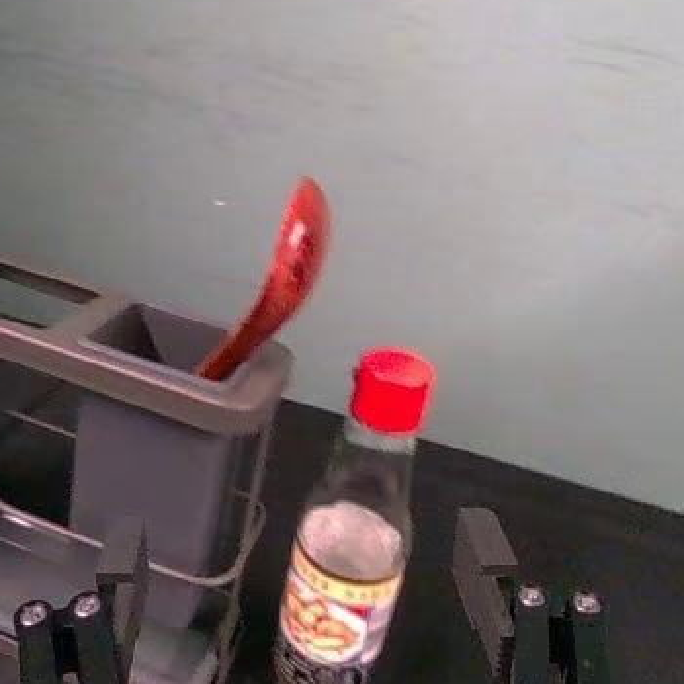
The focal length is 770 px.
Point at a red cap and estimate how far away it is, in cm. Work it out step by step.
Position in the image: (395, 380)
Opposite edges: (379, 430), (401, 351)
Apparent size = sqrt((401 - 379)^2 + (430 - 351)^2) = 82 px
Actual size ≈ 3.1 cm
Distance from the camera = focal length * actual size / apparent size = 770 * 3.1 / 82 = 29.1 cm
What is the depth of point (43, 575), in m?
0.38
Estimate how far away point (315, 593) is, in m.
0.30
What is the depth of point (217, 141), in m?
0.85
